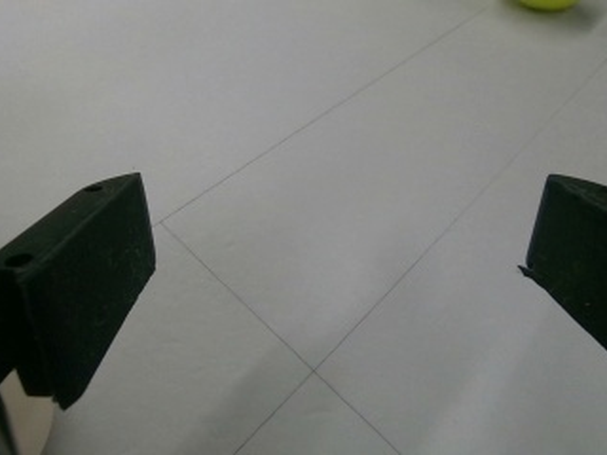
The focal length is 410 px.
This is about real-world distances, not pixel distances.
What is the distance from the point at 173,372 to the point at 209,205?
0.241 feet

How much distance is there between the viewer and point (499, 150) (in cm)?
20.5

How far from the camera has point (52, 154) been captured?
0.203 m

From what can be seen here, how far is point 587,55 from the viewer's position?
0.261 metres

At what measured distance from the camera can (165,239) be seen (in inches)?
6.72

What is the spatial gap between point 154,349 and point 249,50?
0.651ft

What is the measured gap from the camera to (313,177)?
0.193 meters

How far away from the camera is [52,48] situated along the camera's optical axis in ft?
0.868

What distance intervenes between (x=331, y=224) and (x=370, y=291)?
3.5cm

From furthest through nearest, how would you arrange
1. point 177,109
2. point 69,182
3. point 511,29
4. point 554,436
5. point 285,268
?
point 511,29 > point 177,109 > point 69,182 > point 285,268 > point 554,436

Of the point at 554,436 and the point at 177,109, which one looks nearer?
the point at 554,436

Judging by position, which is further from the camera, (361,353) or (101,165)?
(101,165)

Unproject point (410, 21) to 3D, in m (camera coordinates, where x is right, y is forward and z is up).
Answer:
(0.076, 0.288, 0.146)

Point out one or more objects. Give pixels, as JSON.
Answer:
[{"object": "ball", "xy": [547, 4]}]

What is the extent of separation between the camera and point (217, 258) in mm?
165

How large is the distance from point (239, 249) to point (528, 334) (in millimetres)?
113

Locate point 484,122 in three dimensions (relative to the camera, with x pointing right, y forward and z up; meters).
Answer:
(0.098, 0.219, 0.057)

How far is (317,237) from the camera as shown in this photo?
0.171m
